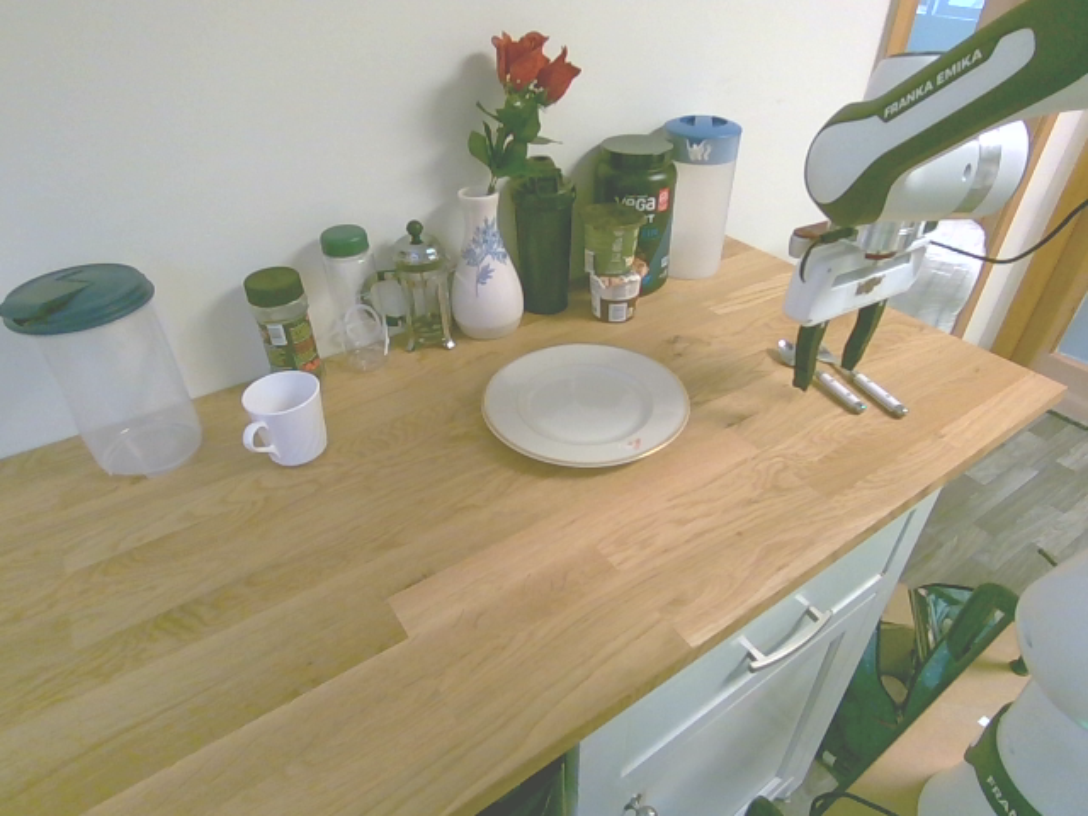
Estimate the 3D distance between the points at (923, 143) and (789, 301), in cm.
23.4
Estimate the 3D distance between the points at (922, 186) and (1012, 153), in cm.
7.8
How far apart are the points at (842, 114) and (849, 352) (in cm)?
34.5
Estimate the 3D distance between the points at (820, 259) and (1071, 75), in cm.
28.3
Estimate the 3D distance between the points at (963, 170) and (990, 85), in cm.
12.5
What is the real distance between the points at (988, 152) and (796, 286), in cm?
19.7
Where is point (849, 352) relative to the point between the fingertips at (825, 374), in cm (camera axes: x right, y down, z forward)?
3.3, -2.8, 1.0
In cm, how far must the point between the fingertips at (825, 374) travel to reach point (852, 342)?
5.2
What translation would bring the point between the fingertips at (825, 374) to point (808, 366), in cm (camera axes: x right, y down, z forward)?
-3.9, -0.7, -4.7
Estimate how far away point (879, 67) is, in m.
0.619
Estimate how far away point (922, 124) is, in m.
0.477
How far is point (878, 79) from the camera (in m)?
0.617
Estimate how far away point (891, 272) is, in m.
0.741
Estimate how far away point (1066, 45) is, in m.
0.385
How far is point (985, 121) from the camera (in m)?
0.438
